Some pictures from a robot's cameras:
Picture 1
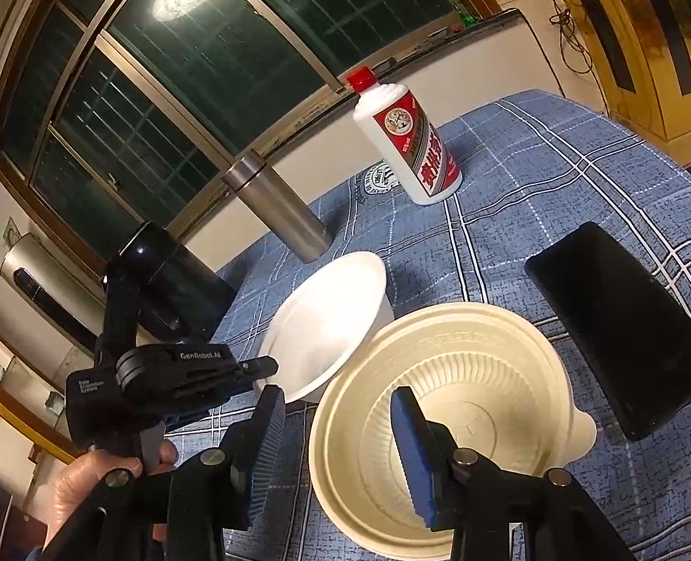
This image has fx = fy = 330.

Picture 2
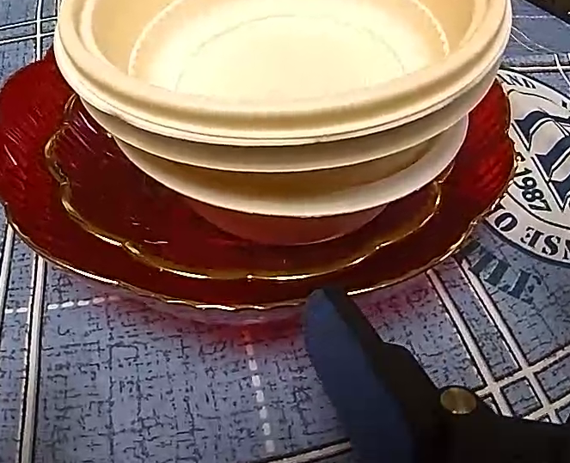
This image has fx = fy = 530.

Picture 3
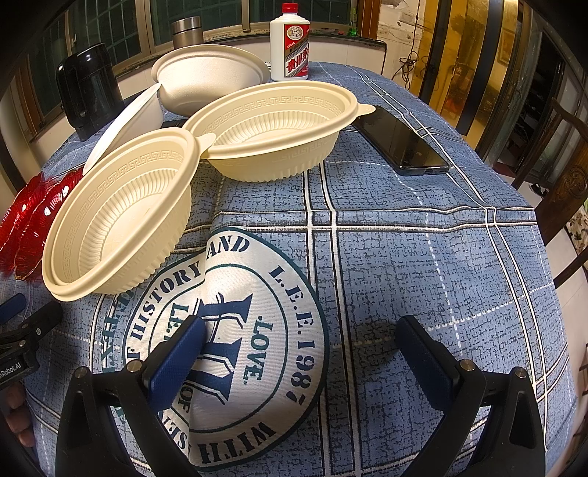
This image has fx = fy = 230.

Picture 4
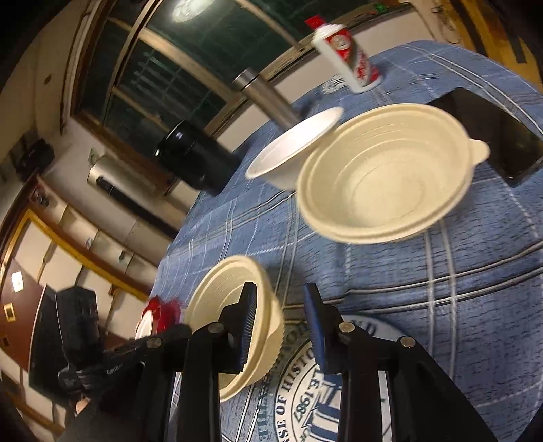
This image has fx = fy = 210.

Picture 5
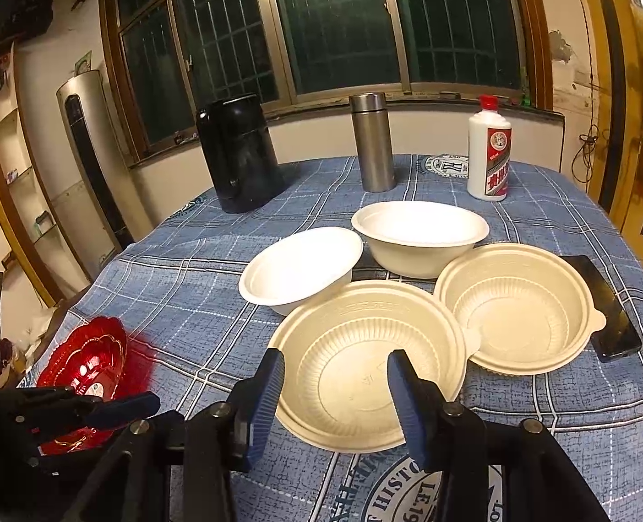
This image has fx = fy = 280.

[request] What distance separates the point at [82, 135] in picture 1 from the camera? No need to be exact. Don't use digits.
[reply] one hundred thirty-three centimetres
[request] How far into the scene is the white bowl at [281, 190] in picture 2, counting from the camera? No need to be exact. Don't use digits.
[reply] twelve centimetres
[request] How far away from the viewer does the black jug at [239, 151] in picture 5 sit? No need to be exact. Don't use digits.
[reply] fifty centimetres
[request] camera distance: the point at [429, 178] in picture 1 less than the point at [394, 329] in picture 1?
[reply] no
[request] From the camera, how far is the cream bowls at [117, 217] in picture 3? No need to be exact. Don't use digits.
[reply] fifteen centimetres
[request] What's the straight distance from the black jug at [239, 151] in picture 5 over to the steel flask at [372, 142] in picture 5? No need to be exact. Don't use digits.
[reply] twenty-five centimetres
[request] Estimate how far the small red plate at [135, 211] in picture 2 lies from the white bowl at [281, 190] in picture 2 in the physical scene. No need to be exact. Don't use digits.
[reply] seven centimetres
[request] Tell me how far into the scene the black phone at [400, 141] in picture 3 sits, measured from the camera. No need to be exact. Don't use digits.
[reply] twenty-one centimetres
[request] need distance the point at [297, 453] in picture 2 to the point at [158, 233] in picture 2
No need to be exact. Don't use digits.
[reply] eight centimetres
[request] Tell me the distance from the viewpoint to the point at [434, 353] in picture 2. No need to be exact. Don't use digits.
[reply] sixteen centimetres
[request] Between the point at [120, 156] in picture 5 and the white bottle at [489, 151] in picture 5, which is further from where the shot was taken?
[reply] the point at [120, 156] in picture 5
